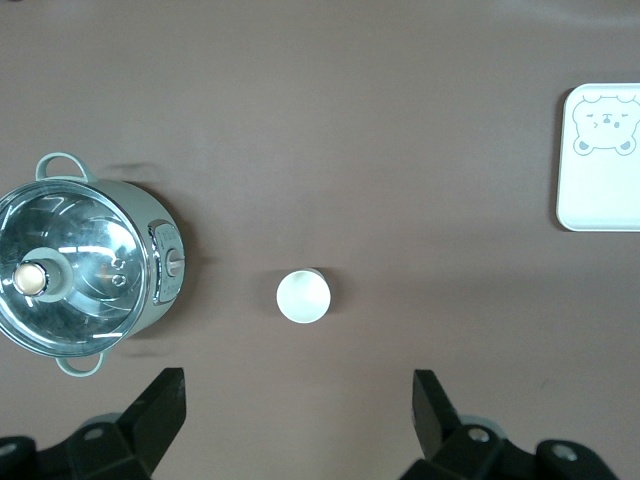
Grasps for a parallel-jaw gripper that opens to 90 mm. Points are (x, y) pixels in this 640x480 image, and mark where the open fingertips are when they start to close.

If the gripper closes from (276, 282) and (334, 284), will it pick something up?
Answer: Yes

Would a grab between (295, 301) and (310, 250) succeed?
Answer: No

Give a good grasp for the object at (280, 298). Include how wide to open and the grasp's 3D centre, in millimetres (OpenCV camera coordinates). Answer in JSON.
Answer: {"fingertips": [[276, 280], [333, 302]], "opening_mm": 90, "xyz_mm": [-27, 71, 579]}

